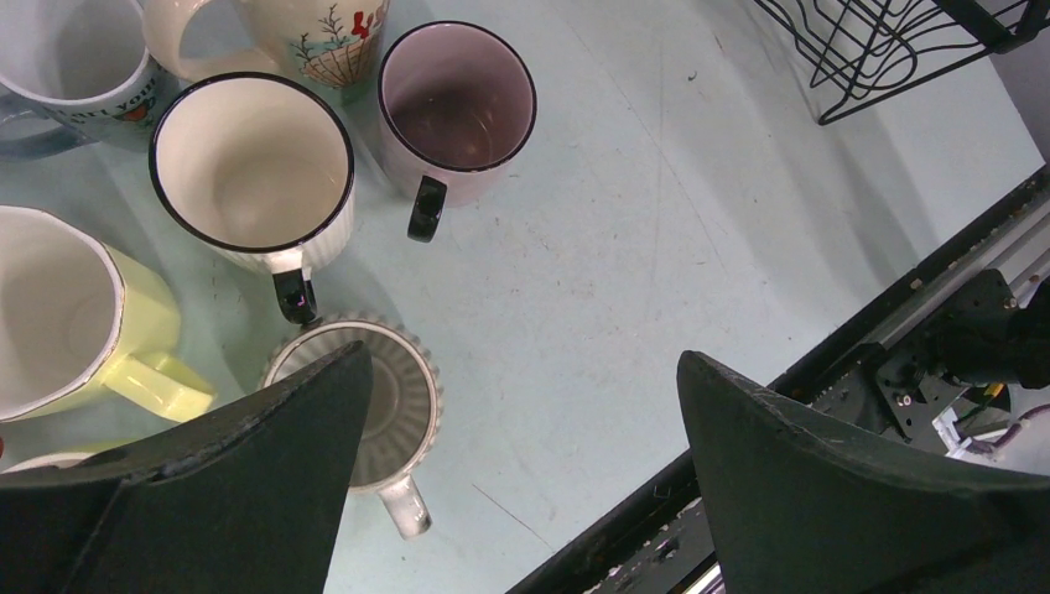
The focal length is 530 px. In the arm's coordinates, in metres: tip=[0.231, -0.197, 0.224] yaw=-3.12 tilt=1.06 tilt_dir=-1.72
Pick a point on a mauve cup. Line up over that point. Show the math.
Mauve cup: at (457, 89)
Spot straight below the gripper: (446, 373)
Gap right in the picture ≈ 0.008 m
Gap up in the picture ≈ 0.187 m
Picture right, in the arm's axes = (cos(yaw), sin(yaw)) = (cos(-3.12), sin(-3.12)) = (-1.000, -0.022)
Picture up, in the arm's axes = (-sin(yaw), cos(yaw)) = (0.022, -1.000)
Move = gap right * picture right + gap up * picture up = 0.008 * (-1.000, -0.022) + 0.187 * (0.022, -1.000) = (-0.004, -0.187) m
New position = tip + move = (0.231, -0.197) + (-0.004, -0.187) = (0.227, -0.384) m
Distance to move = sqrt((-0.004)^2 + (-0.187)^2) = 0.187 m
Lined up to begin with (within 0.02 m)? 0.187 >= 0.02, so no
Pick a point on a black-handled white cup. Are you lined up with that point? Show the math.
Black-handled white cup: at (249, 147)
Spot straight below the gripper: (446, 373)
Gap right in the picture ≈ -0.111 m
Gap up in the picture ≈ 0.127 m
Picture right, in the arm's axes = (cos(yaw), sin(yaw)) = (cos(-3.12), sin(-3.12)) = (-1.000, -0.022)
Picture up, in the arm's axes = (-sin(yaw), cos(yaw)) = (0.022, -1.000)
Move = gap right * picture right + gap up * picture up = -0.111 * (-1.000, -0.022) + 0.127 * (0.022, -1.000) = (0.114, -0.125) m
New position = tip + move = (0.231, -0.197) + (0.114, -0.125) = (0.345, -0.322) m
Distance to move = sqrt(0.114^2 + (-0.125)^2) = 0.169 m
Lined up (within 0.02 m)? 0.169 >= 0.02, so no
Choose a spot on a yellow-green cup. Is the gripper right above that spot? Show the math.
Yellow-green cup: at (89, 312)
Spot straight below the gripper: (446, 373)
Gap right in the picture ≈ -0.191 m
Gap up in the picture ≈ 0.034 m
Picture right, in the arm's axes = (cos(yaw), sin(yaw)) = (cos(-3.12), sin(-3.12)) = (-1.000, -0.022)
Picture up, in the arm's axes = (-sin(yaw), cos(yaw)) = (0.022, -1.000)
Move = gap right * picture right + gap up * picture up = -0.191 * (-1.000, -0.022) + 0.034 * (0.022, -1.000) = (0.192, -0.030) m
New position = tip + move = (0.231, -0.197) + (0.192, -0.030) = (0.423, -0.227) m
Distance to move = sqrt(0.192^2 + (-0.030)^2) = 0.194 m
Lined up (within 0.02 m)? 0.194 >= 0.02, so no
